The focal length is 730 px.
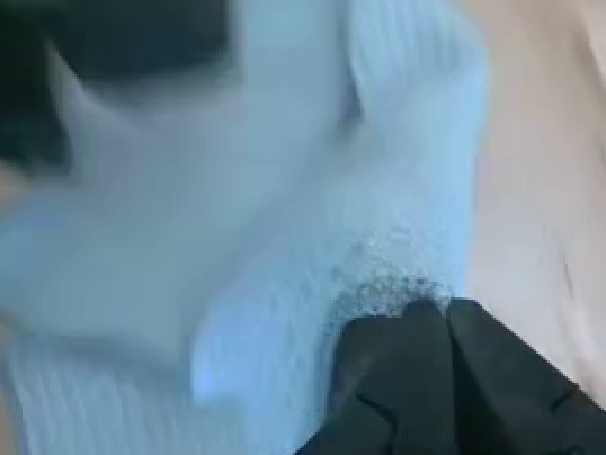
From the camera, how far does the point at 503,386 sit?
0.076m

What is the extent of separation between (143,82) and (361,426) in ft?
0.456

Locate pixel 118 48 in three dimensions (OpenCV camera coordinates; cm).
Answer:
(-4.5, -4.4, 18.2)

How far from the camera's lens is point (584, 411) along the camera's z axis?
0.228ft

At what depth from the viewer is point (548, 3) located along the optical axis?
13.33 inches

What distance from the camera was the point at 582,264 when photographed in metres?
0.305

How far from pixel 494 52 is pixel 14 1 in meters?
0.218

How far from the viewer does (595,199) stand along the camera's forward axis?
12.29 inches

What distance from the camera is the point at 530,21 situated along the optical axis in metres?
0.336

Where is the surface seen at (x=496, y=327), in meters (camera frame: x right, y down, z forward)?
(0.026, 0.013, 0.095)

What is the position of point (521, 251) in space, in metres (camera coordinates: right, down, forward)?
(0.094, 0.010, 0.308)

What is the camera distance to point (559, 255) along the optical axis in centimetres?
30.7

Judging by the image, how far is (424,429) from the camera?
0.222ft

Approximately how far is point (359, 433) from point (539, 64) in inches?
11.79

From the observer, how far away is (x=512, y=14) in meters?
0.338
